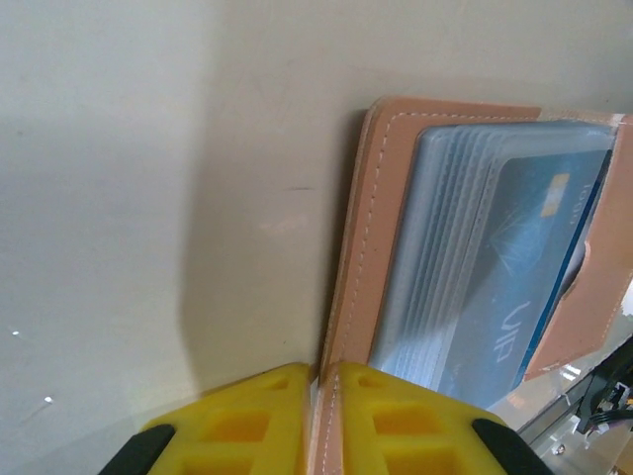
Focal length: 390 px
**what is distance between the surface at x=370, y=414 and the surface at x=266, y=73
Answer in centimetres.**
5.8

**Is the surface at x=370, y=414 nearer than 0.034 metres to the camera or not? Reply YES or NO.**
NO

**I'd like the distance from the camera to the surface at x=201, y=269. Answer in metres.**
0.065

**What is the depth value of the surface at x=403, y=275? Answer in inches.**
3.3

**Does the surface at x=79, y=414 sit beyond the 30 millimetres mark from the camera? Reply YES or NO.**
YES

